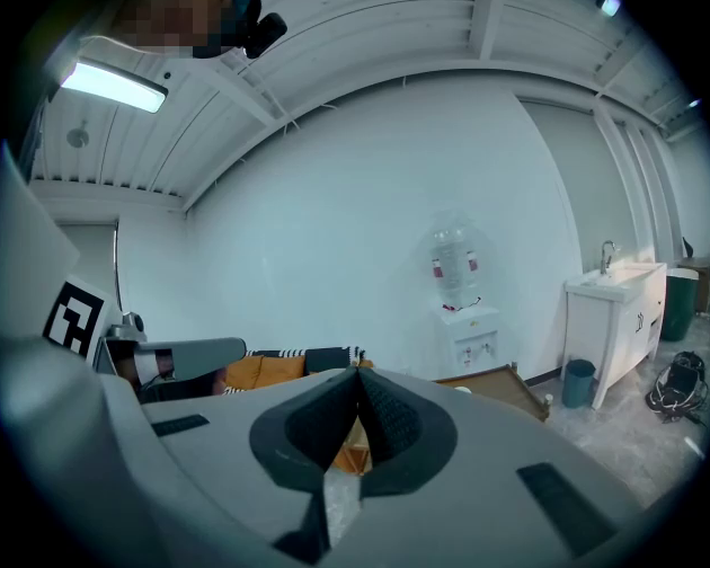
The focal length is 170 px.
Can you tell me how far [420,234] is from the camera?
1.064m

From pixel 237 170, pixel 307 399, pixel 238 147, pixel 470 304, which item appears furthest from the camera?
pixel 237 170

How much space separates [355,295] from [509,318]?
112.5 centimetres

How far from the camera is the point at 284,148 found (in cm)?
133.8

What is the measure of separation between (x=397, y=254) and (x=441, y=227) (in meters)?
0.347

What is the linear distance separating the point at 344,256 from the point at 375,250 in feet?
0.778

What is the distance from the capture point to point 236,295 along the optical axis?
164.7 centimetres

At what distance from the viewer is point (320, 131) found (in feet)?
4.000

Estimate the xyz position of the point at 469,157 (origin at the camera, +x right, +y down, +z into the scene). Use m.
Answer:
(0.806, -0.903, 0.903)

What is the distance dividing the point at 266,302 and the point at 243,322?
1.513ft

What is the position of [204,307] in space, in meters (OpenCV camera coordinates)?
(-2.058, 0.312, 1.884)

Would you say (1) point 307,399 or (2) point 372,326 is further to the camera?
(2) point 372,326

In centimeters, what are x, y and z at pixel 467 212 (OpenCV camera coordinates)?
(74.1, -47.6, 95.8)

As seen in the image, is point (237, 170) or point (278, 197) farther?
point (237, 170)

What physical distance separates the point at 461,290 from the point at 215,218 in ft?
8.491

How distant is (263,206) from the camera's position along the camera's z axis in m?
1.445

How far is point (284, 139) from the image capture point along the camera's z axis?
1.334 metres

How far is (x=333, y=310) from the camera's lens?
130.8 centimetres

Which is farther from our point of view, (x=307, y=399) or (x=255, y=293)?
(x=255, y=293)

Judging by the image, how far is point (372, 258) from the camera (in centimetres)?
117.8

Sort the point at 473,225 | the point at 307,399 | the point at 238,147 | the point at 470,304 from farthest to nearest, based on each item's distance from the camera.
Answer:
the point at 238,147
the point at 473,225
the point at 470,304
the point at 307,399

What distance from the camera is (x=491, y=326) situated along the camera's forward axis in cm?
72.6

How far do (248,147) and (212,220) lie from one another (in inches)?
39.74
